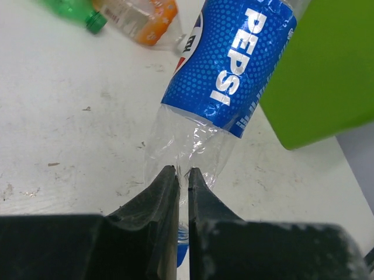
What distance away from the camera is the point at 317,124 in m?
0.484

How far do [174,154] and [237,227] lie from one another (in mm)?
111

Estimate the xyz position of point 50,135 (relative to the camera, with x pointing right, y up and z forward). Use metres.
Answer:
(-0.173, 0.006, 0.325)

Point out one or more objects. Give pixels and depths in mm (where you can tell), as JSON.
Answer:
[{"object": "green bottle", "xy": [71, 9]}, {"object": "bin", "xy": [355, 65], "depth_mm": 406}, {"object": "Pepsi bottle", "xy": [232, 65], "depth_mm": 134}]

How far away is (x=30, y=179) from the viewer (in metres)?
0.295

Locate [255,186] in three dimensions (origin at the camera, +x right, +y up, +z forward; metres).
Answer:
(0.129, -0.089, 0.475)

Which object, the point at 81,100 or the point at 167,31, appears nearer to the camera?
the point at 81,100

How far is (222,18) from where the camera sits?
5.40 inches

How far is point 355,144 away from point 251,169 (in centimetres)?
44.0

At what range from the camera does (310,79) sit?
47.1cm

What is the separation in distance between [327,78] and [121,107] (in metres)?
0.362

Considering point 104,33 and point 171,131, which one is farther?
point 104,33

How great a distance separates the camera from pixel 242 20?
0.134 m

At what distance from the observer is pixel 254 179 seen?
47.9 cm

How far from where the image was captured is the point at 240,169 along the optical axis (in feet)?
1.546

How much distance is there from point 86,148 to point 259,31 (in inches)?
10.99

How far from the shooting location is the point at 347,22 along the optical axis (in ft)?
1.307

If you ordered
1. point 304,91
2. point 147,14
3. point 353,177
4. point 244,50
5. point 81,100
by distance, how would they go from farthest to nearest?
point 353,177
point 304,91
point 147,14
point 81,100
point 244,50
